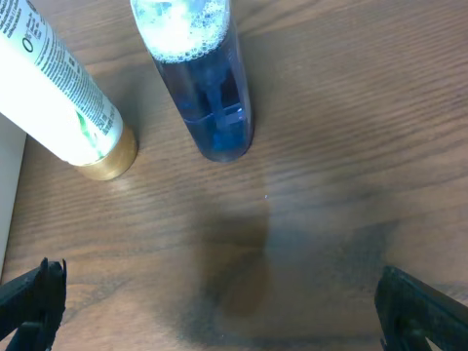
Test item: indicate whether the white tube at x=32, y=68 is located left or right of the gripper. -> Left.
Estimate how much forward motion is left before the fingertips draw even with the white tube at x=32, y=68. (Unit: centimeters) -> 8.0 cm.
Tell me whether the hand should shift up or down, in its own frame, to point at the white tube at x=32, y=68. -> Up.
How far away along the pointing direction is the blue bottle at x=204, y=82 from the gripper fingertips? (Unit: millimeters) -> 83 mm.
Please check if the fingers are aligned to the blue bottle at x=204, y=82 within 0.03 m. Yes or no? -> No.
